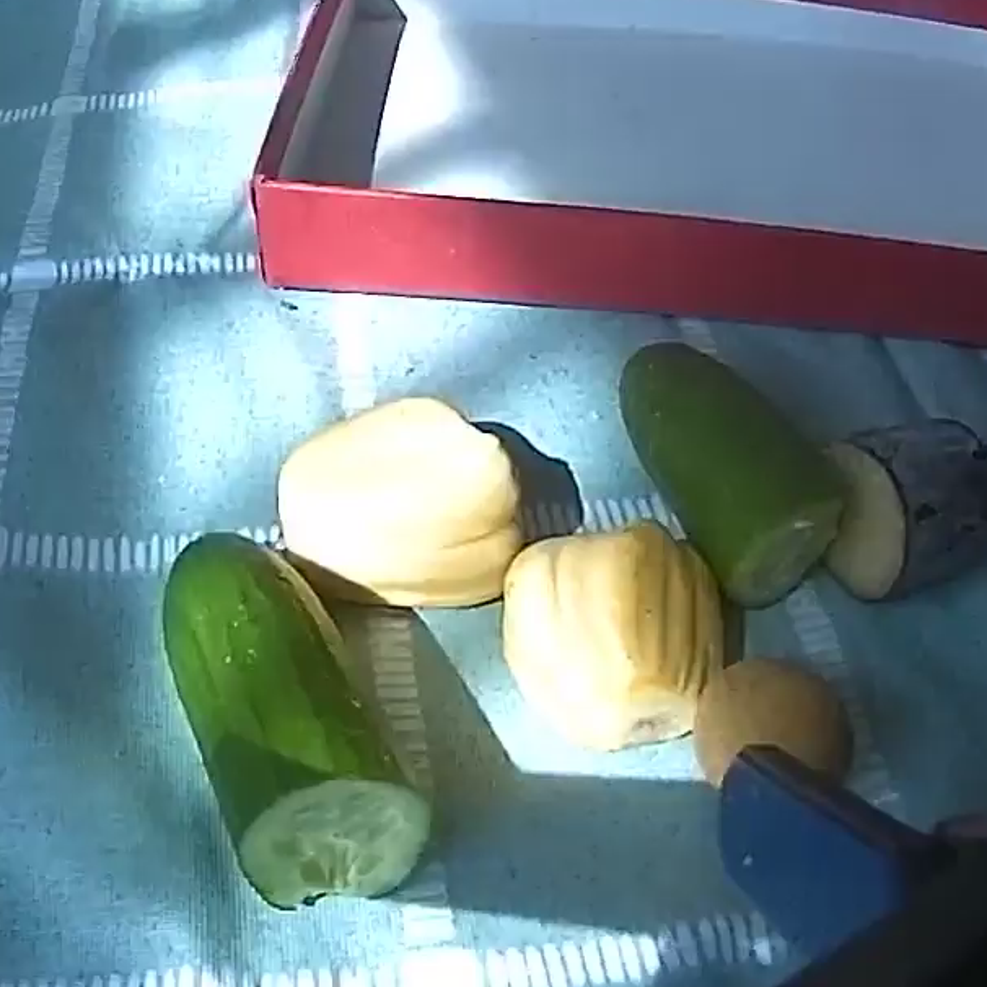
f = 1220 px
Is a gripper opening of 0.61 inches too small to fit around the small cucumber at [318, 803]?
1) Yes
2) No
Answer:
1)
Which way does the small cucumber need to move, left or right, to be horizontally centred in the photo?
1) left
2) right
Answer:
2)
